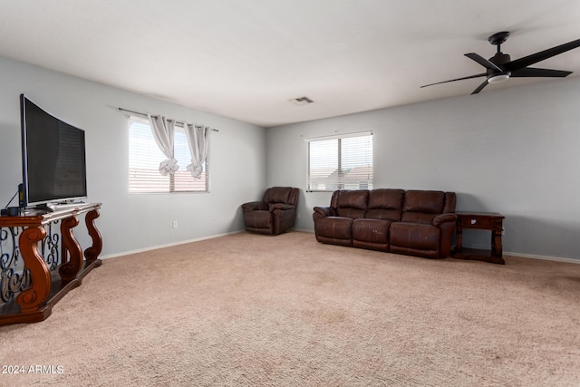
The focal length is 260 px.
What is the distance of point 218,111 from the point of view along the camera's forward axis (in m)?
5.13

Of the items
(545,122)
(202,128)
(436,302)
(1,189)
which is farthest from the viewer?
(202,128)

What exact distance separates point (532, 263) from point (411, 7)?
3550 mm

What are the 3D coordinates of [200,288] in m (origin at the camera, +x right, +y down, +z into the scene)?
(-0.87, 0.93, 2.58)

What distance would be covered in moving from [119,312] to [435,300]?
8.68ft

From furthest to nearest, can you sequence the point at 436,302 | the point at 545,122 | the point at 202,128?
the point at 202,128, the point at 545,122, the point at 436,302

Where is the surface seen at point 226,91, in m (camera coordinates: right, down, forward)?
(-0.97, -1.55, 3.99)

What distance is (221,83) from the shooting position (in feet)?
12.2

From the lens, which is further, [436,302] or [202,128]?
[202,128]

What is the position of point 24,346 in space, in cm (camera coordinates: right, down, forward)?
(-166, 95, 164)

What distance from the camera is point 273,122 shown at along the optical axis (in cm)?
605

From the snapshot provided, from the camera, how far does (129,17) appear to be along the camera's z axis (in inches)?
87.7

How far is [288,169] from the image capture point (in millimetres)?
6211

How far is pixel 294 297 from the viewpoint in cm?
236

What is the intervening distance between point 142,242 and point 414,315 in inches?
153

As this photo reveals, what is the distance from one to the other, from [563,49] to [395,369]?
2.80 metres

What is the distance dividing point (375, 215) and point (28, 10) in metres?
4.82

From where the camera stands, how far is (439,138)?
4.45m

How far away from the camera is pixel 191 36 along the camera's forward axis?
8.29ft

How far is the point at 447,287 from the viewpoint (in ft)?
8.60

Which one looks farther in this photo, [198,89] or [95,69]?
[198,89]

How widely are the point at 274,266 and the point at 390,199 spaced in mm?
2438

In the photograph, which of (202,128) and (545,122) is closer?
(545,122)
